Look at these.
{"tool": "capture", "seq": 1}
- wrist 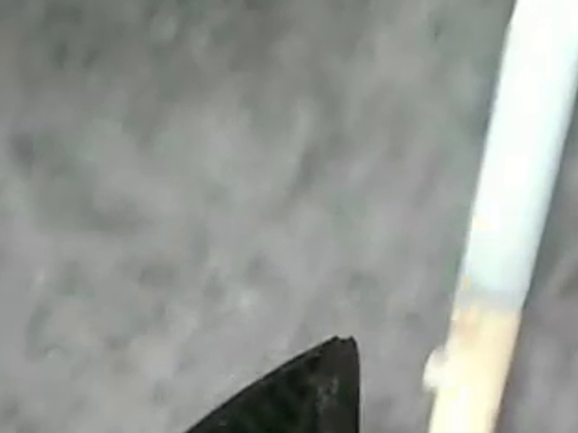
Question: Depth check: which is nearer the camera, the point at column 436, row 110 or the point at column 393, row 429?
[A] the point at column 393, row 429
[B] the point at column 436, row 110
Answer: B

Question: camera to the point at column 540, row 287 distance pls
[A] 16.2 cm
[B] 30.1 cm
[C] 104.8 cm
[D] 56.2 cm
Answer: A

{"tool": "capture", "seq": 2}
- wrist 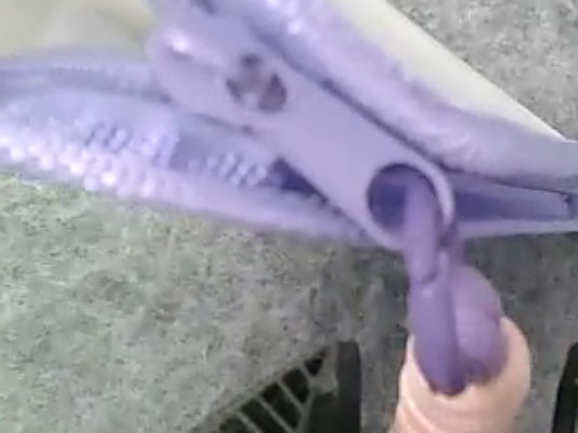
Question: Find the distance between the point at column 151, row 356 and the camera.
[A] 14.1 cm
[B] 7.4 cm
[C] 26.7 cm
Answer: C

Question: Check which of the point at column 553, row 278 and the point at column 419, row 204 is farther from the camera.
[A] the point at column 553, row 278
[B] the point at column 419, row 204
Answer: A

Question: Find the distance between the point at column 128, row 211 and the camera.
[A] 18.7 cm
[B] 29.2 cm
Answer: B

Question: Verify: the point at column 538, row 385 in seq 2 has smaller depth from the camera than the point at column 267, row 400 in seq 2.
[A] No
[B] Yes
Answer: A

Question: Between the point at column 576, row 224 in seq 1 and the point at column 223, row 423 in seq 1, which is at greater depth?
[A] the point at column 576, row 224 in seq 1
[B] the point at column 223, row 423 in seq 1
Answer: A

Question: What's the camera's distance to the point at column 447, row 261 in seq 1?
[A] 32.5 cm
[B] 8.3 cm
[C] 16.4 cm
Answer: C

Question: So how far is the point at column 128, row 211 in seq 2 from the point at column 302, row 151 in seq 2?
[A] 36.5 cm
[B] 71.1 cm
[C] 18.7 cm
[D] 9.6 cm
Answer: C

